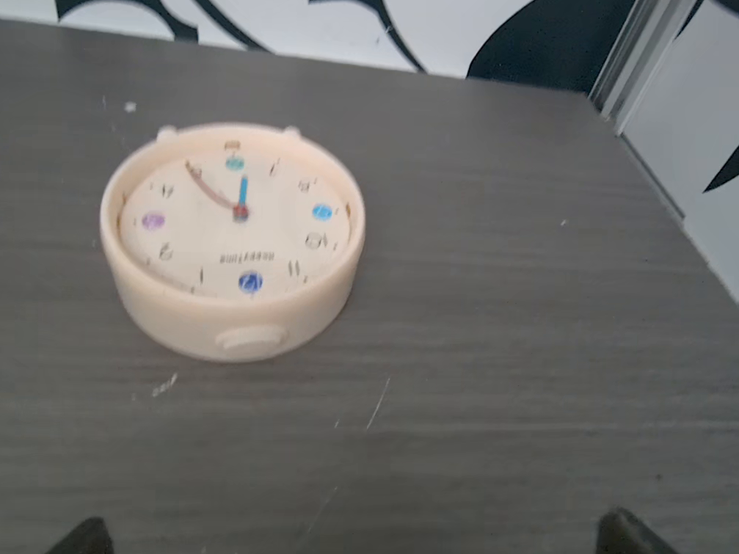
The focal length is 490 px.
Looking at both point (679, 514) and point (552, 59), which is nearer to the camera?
point (679, 514)

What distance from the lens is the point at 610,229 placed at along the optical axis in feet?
1.12

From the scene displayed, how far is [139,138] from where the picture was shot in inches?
12.44

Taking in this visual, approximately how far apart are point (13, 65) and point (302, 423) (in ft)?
1.11

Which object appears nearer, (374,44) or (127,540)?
(127,540)

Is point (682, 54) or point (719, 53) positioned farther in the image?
point (682, 54)

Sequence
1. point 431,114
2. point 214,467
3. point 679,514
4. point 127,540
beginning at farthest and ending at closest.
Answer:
point 431,114 → point 679,514 → point 214,467 → point 127,540

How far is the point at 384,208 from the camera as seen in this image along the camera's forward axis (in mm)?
313

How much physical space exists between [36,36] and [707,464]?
0.52 m

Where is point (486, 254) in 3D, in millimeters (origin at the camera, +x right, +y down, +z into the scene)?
(71, -13, 300)

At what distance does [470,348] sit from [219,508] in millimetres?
133

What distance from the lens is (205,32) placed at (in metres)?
0.43

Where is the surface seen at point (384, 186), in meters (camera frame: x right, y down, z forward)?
(0.010, -0.058, 0.328)

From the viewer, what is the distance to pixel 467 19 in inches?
17.04

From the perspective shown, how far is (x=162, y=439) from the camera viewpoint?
19.7 centimetres

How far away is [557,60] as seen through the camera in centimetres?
46.6

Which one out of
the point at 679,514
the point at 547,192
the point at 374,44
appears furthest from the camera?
the point at 374,44

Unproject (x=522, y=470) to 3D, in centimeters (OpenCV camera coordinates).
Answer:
(6.4, 7.6, 21.3)

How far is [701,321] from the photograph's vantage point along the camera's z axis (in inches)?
11.59

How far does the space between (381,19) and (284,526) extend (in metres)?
0.39

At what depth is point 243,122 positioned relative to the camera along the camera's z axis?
1.135ft

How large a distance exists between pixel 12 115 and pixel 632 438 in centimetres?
39.7

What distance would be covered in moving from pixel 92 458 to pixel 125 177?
11.8 cm
